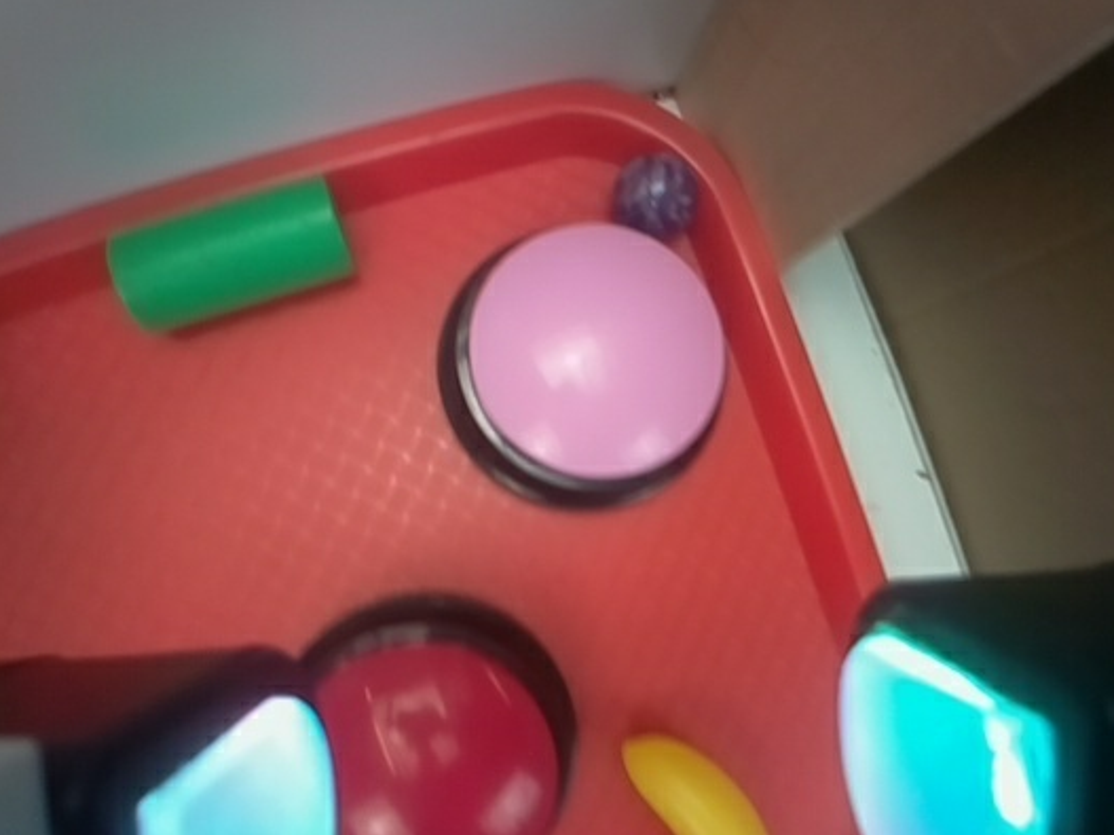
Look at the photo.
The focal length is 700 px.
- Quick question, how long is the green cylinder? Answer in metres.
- Around 0.061 m
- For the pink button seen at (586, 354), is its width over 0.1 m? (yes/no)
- No
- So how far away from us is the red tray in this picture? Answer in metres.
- Around 0.218 m
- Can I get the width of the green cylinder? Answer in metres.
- Around 0.028 m
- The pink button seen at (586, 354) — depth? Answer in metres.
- Around 0.184 m
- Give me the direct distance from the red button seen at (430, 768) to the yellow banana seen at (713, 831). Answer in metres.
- Around 0.081 m
